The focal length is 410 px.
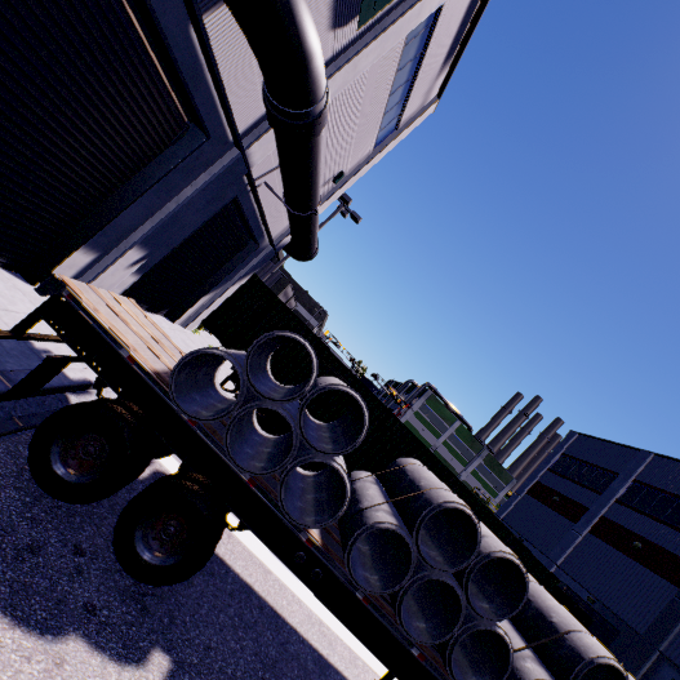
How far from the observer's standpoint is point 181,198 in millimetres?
9406

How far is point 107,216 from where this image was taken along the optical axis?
27.1 feet

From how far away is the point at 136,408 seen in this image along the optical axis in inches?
202

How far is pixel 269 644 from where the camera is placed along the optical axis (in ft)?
18.1

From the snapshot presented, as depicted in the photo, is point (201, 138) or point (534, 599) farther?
point (201, 138)

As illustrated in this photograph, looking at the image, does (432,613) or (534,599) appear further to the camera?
(534,599)

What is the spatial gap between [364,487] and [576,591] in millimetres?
25309

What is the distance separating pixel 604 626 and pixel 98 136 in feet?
96.7

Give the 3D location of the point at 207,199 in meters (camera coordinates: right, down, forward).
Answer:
(-3.10, -3.31, 10.04)

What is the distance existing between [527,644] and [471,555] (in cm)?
215

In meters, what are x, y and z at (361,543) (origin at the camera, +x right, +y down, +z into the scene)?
(0.35, 3.04, 6.08)

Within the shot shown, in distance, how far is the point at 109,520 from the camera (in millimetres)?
5053

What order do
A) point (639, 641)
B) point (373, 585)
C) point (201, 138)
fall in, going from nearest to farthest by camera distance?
point (373, 585) → point (201, 138) → point (639, 641)

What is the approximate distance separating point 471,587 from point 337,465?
9.13 ft

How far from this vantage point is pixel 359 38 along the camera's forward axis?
32.1 ft

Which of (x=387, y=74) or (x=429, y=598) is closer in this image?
(x=429, y=598)

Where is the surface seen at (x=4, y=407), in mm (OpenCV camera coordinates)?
(-3882, 792, 5044)

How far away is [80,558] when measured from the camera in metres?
4.29

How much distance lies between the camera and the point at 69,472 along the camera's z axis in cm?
463

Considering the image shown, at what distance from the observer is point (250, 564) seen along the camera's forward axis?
684 centimetres

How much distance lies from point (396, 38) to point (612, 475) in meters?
30.6

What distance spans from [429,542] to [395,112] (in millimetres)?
16123

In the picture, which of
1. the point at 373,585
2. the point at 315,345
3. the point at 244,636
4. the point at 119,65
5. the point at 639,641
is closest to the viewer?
the point at 373,585
